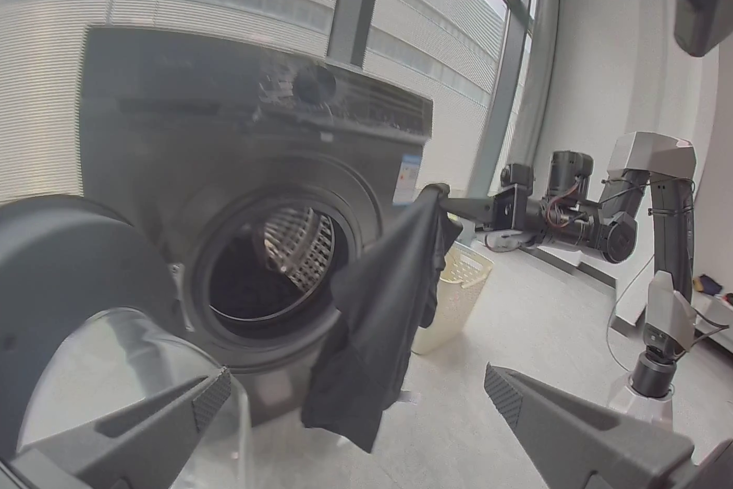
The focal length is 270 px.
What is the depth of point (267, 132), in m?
0.345
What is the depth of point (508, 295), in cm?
151.9
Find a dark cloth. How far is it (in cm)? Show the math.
Location: (385, 295)
Opposite edges: (330, 288), (423, 326)
Size in pixels = sqrt((423 - 330)**2 + (326 - 288)**2) = 100 px
Real size ~ 12.9 cm
Distance from the camera = focal length * real size / size in pixels = 270 * 12.9 / 100 = 34.8 cm
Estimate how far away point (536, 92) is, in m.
1.725
